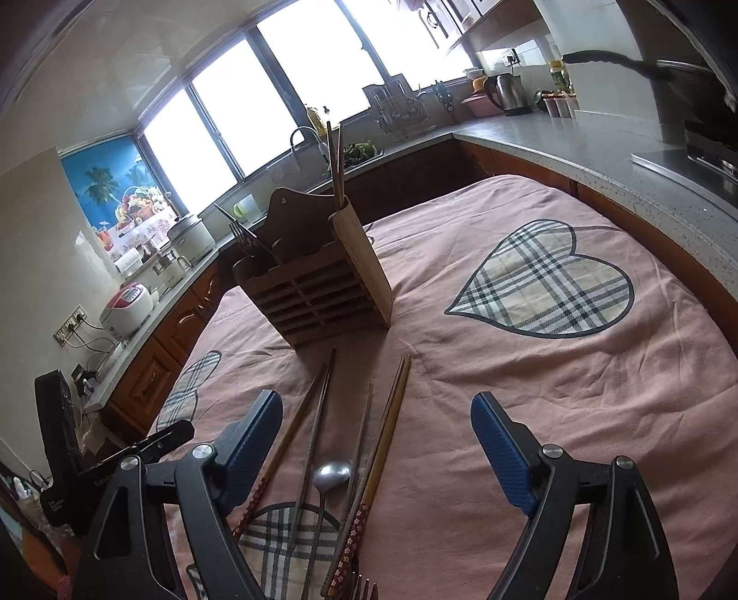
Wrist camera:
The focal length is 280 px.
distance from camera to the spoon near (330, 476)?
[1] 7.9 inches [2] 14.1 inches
[1]

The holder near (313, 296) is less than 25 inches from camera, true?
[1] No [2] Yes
[2]

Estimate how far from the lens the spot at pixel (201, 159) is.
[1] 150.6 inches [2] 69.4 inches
[2]

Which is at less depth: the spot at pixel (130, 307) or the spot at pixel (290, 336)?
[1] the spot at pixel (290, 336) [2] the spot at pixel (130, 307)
[1]

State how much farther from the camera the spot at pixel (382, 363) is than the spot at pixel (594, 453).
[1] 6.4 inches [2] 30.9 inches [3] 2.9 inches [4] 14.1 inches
[1]

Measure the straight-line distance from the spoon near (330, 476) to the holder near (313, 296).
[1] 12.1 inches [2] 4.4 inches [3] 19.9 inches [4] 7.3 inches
[4]

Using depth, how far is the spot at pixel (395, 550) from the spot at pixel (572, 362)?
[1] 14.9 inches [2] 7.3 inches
[2]

